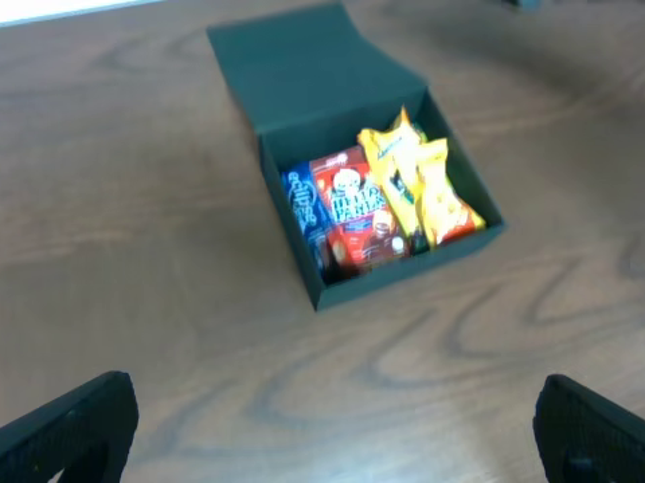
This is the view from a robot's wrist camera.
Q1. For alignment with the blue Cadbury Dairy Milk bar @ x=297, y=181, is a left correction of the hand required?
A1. yep

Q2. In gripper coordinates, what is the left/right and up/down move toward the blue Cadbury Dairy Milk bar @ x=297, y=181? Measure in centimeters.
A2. Move the gripper 3.7 centimeters to the left and 7.2 centimeters down.

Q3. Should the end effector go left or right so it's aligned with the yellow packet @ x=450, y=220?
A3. That's right.

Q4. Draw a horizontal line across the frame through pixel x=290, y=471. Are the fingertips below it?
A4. Nope.

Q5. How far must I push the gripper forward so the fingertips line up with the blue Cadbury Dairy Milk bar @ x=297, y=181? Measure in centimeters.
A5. Approximately 36.5 centimeters.

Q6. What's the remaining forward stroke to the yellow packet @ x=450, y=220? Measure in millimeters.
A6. Roughly 339 millimeters.

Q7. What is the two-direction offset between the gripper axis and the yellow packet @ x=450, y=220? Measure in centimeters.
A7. The in-plane displacement from the gripper axis to the yellow packet @ x=450, y=220 amounts to 12.0 centimeters to the right and 10.5 centimeters down.

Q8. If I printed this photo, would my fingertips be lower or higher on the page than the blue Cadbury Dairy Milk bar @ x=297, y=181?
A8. In the photo, the fingertips appear lower than the blue Cadbury Dairy Milk bar @ x=297, y=181.

